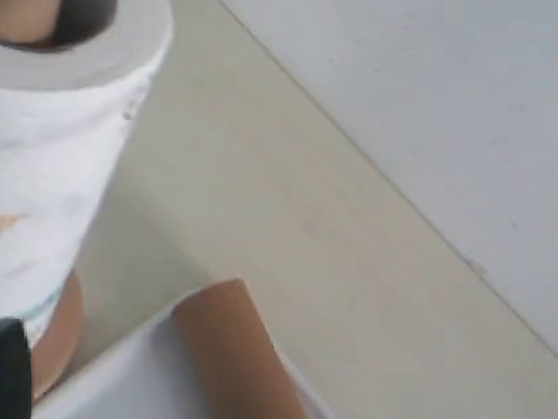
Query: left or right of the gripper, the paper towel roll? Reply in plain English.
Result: Going by the photo, left.
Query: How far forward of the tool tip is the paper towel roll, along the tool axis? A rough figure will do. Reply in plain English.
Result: Something like 9 cm.
